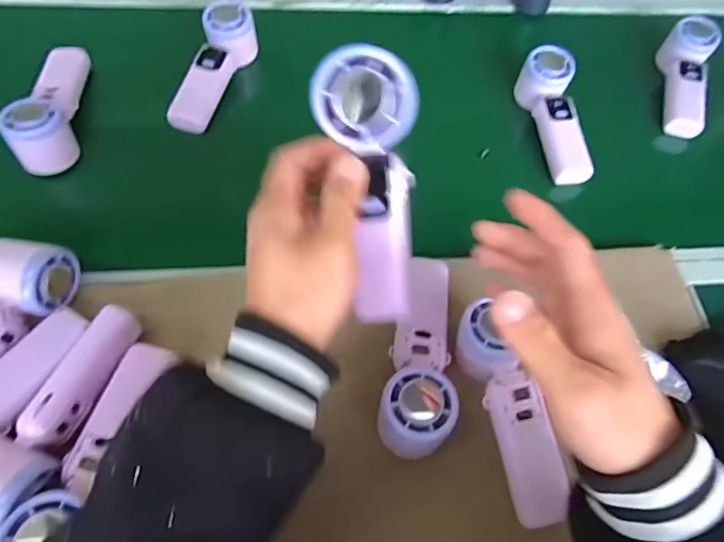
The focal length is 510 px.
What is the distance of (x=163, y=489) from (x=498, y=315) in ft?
0.57

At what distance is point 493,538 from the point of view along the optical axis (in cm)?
39.1

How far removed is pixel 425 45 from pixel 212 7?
0.31 meters

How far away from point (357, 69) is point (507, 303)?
151 mm

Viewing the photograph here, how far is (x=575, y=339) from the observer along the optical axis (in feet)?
0.84

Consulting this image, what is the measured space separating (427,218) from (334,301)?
58.1cm

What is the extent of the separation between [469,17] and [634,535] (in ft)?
2.24

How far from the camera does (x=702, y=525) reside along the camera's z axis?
22.9 centimetres

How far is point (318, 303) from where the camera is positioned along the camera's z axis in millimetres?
277

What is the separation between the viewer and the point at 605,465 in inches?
9.17

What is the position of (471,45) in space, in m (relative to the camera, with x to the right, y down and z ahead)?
(0.162, -0.335, 0.739)

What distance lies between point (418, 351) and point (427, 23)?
52.0cm

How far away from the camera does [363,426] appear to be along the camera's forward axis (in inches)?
16.71

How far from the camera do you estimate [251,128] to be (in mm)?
587

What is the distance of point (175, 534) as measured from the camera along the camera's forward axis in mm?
234

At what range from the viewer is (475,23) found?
2.369ft

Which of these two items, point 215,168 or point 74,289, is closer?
point 74,289

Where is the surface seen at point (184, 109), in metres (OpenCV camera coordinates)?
(-0.191, -0.174, 0.548)

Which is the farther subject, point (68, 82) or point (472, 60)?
point (472, 60)

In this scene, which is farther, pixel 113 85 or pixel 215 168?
pixel 113 85

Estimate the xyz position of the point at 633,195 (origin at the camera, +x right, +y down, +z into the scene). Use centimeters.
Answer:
(41.1, -11.5, 75.8)

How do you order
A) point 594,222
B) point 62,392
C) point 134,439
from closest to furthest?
point 134,439 < point 62,392 < point 594,222

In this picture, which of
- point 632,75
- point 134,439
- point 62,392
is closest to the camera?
point 134,439
